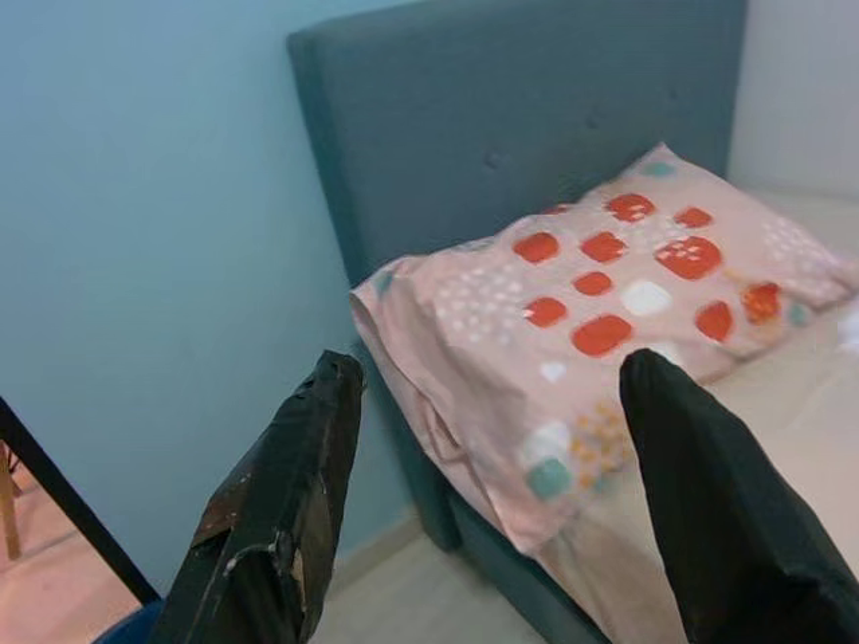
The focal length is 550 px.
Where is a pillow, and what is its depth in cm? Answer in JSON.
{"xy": [591, 324], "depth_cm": 64.6}
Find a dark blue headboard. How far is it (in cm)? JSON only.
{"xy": [510, 121], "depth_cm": 76.4}
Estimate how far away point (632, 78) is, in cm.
87.3
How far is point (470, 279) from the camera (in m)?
0.70
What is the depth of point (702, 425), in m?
0.08
